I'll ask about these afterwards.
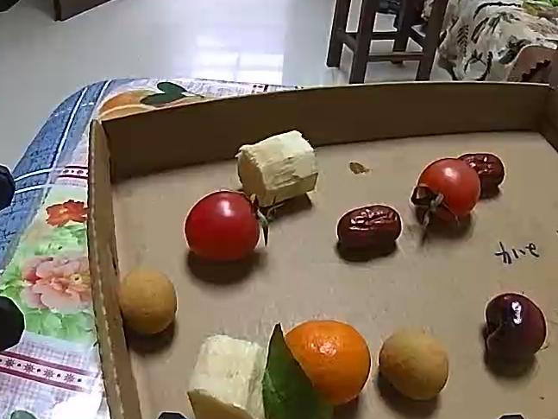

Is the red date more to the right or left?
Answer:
Right.
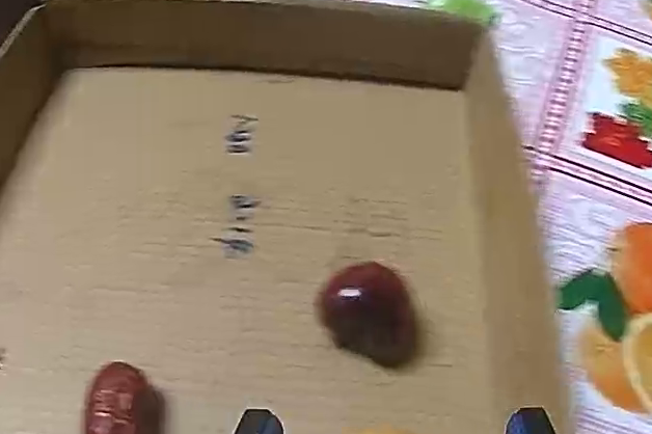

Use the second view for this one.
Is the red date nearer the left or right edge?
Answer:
Left.
